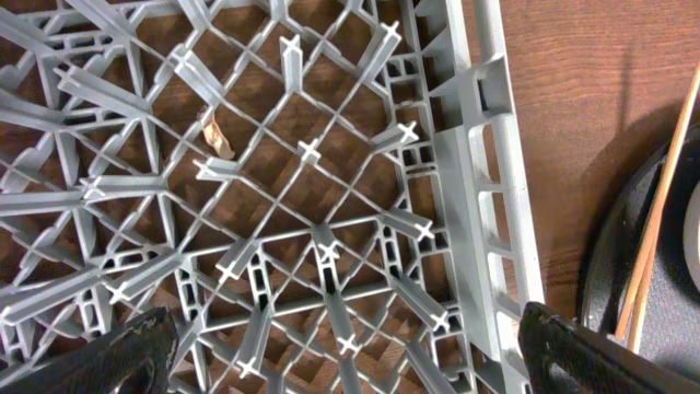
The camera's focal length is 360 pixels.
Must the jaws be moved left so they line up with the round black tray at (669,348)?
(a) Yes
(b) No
b
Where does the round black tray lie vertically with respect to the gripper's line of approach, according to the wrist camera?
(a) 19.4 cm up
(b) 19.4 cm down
b
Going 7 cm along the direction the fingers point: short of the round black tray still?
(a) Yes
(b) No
a
